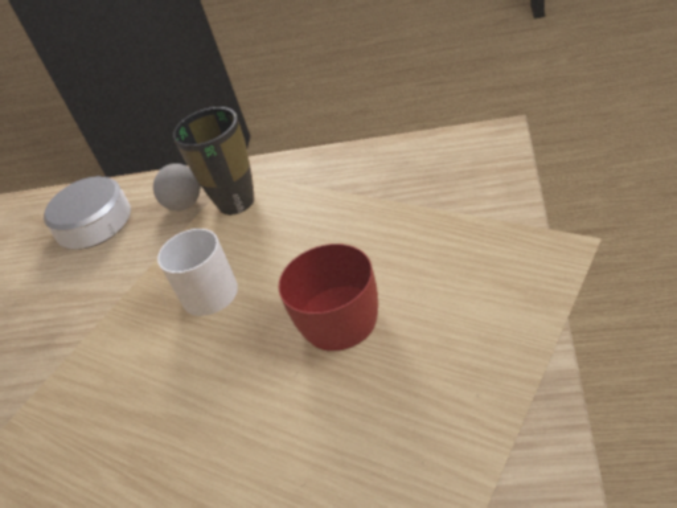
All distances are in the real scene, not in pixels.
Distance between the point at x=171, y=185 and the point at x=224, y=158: 3.2 inches
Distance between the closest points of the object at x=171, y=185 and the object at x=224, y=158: 0.4 inches
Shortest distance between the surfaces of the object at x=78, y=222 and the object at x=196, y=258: 5.3 inches
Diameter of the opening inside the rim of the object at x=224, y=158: 2.3 inches
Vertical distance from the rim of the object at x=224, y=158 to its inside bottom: 3.7 inches
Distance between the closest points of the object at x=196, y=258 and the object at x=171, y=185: 3.8 inches
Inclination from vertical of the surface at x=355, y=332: 10 degrees
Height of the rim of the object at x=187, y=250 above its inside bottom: 2.0 inches
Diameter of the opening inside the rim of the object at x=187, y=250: 2.0 inches
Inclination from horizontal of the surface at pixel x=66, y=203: 0 degrees
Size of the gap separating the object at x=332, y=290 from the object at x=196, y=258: 2.8 inches
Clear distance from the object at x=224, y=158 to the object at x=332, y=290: 5.9 inches
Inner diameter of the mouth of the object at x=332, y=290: 2.9 inches
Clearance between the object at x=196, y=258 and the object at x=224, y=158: 2.9 inches
